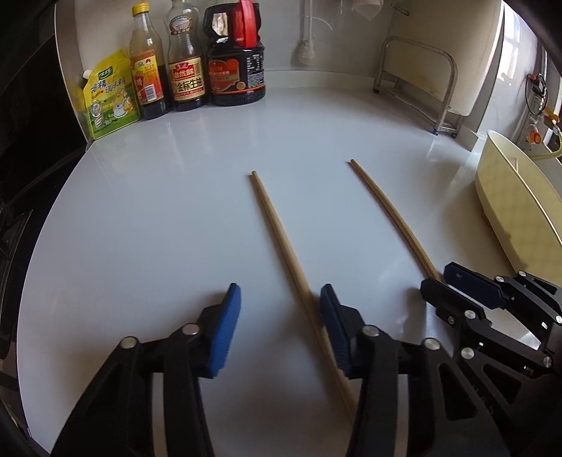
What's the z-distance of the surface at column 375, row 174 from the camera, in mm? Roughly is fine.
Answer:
204 mm.
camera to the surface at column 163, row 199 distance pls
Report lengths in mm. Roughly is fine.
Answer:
181 mm.
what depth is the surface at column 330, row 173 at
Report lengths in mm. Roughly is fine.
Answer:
201 mm.
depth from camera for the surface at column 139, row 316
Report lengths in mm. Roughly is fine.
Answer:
117 mm.
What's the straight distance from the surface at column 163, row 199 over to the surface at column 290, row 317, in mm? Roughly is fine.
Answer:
156 mm.
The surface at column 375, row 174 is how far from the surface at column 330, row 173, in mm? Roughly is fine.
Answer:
51 mm.
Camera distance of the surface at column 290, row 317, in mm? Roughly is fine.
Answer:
123 mm.
